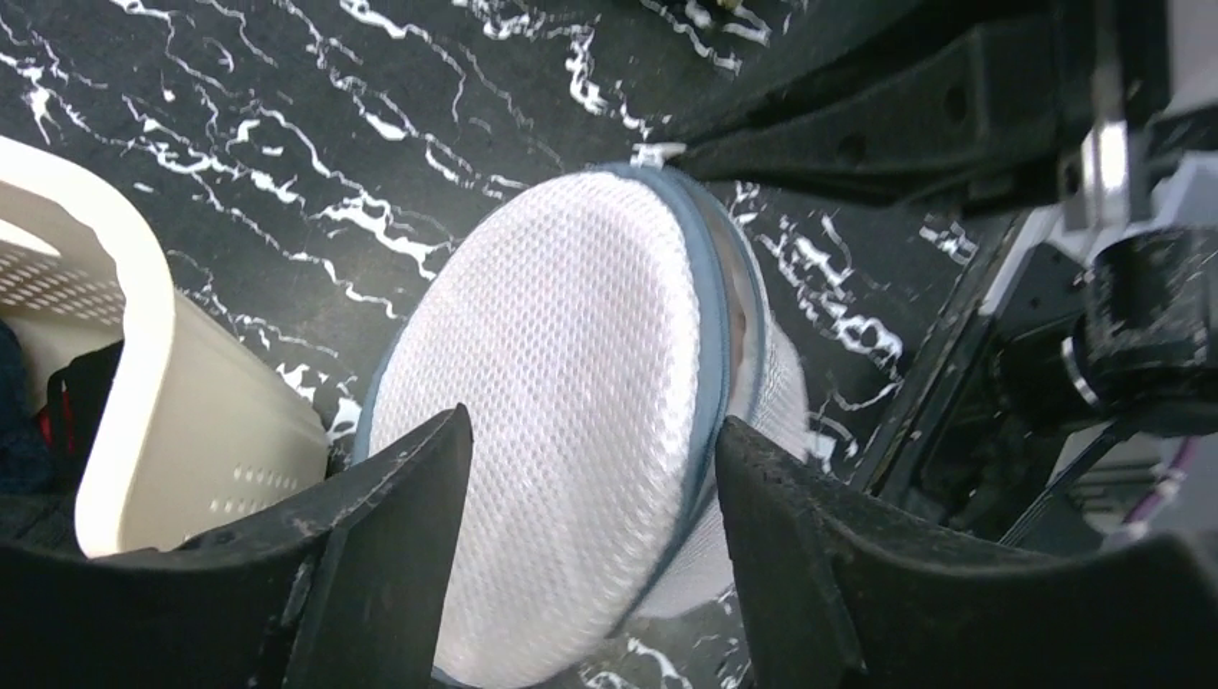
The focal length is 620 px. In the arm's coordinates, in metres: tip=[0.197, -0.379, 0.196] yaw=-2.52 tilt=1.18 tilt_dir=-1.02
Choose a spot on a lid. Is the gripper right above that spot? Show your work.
Lid: at (575, 402)
Going straight down, the gripper lands at: (587, 431)
Offset right in the image ~ -0.002 m
Offset up in the image ~ 0.009 m
Image right, in the arm's axes = (cos(yaw), sin(yaw)) = (cos(-2.52), sin(-2.52)) = (-0.813, -0.582)
Image up, in the arm's axes = (-sin(yaw), cos(yaw)) = (0.582, -0.813)
Move = offset right * image right + offset up * image up = -0.002 * (-0.813, -0.582) + 0.009 * (0.582, -0.813) = (0.007, -0.006) m
Target = tip + move = (0.197, -0.379) + (0.007, -0.006) = (0.204, -0.385) m
Length of the move = sqrt(0.007**2 + (-0.006)**2) = 0.009 m
Lined up (within 0.02 m)? 0.009 < 0.02, so yes
